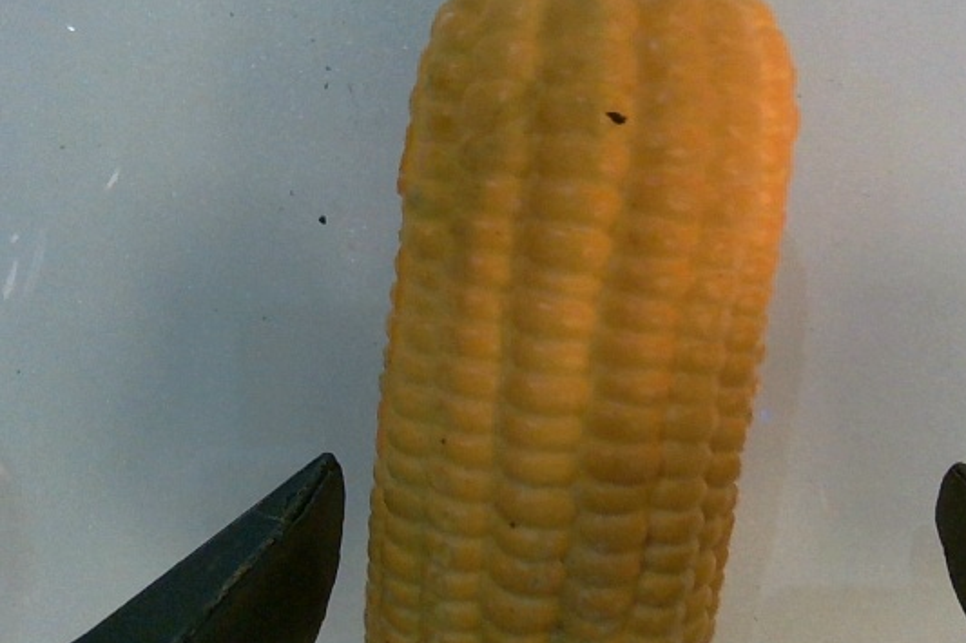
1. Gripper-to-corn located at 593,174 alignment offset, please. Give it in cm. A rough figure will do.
1 cm left and 5 cm up in the end effector's frame.
